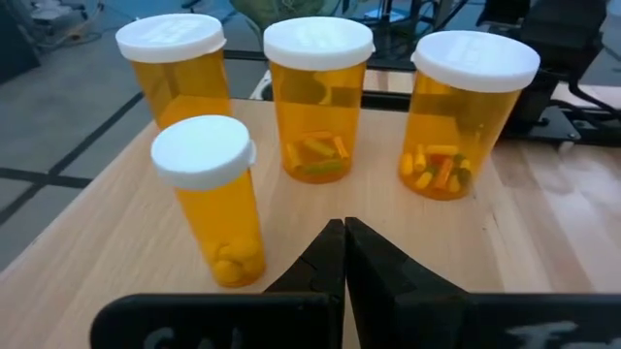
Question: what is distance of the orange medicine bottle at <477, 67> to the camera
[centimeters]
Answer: Roughly 11.0 centimeters

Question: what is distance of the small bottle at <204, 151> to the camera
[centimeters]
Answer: Roughly 8.2 centimeters

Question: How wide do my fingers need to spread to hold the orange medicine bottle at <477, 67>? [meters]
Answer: Roughly 0.041 meters

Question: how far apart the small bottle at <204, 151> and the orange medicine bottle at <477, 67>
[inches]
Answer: Roughly 3.8 inches

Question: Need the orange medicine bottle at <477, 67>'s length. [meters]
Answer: Roughly 0.074 meters

